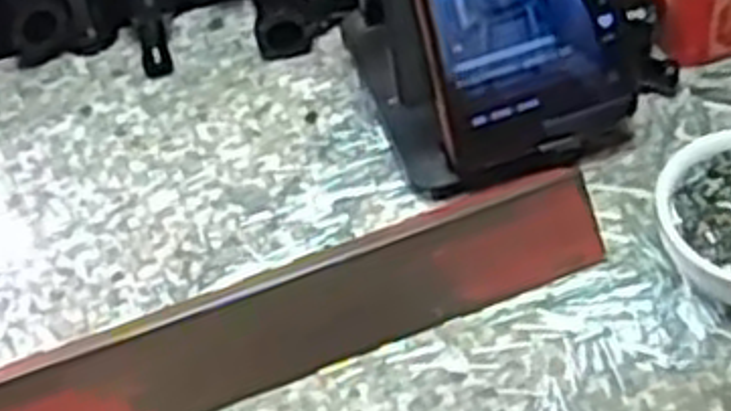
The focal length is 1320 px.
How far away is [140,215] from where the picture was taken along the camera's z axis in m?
0.53

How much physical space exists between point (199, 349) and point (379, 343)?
0.07 m

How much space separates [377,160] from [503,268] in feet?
0.26

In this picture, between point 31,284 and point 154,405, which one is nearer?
point 154,405

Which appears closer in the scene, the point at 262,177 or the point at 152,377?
the point at 152,377

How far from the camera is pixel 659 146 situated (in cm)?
53.1

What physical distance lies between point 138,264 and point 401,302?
10.7 centimetres

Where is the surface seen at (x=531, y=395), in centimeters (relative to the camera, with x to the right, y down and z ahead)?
(5.8, 6.7, 46.1)

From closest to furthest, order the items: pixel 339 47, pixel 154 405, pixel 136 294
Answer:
pixel 154 405, pixel 136 294, pixel 339 47

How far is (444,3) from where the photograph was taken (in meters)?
0.48

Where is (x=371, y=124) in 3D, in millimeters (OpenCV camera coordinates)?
(3, -34, 554)

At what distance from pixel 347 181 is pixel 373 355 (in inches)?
3.40

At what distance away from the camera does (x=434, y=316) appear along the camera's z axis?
486mm

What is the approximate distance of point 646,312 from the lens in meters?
0.48

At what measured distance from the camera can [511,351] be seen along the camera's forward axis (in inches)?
18.66

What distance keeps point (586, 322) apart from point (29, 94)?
267 millimetres

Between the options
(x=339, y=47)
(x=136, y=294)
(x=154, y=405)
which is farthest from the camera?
(x=339, y=47)

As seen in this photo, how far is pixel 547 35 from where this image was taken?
492 mm

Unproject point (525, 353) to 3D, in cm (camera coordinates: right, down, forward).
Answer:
(5.7, 5.3, 47.2)

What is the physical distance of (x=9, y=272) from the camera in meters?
0.52

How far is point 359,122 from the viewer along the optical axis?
555 millimetres

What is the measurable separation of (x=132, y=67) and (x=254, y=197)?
0.320 ft

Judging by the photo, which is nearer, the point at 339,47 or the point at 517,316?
the point at 517,316
